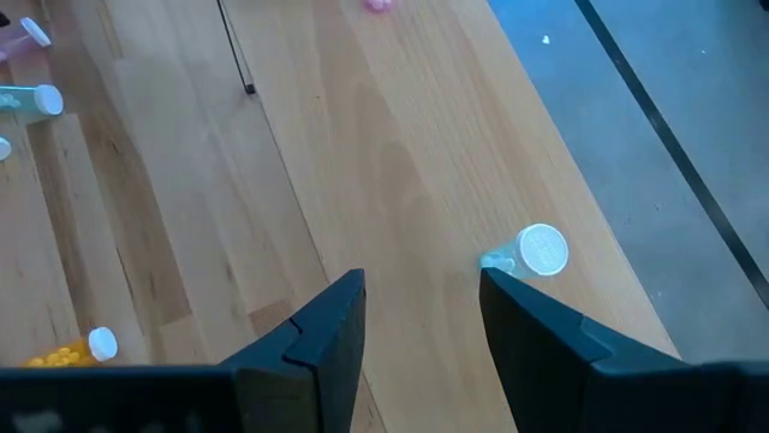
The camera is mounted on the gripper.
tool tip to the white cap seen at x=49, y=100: 0.442 metres
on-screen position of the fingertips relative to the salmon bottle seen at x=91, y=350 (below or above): above
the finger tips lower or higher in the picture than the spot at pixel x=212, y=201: lower
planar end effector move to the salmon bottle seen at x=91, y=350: 0.261 metres left, then 0.162 metres down
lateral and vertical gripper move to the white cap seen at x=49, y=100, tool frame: 0.336 metres left, then 0.030 metres up
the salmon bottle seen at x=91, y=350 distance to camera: 0.322 metres
